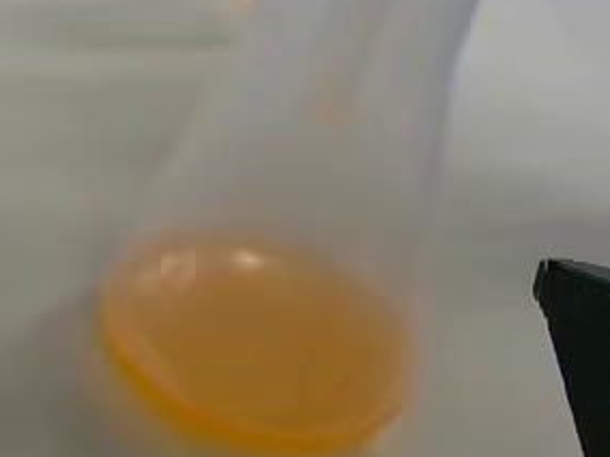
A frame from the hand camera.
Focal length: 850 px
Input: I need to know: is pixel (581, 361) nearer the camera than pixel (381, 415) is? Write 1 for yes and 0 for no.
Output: 1
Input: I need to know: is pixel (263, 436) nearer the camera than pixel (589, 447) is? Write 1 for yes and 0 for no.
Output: 0
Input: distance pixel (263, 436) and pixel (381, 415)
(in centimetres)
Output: The distance is about 3.5 cm.
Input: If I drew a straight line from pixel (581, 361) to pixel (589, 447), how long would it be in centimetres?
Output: Close to 0.9 cm.
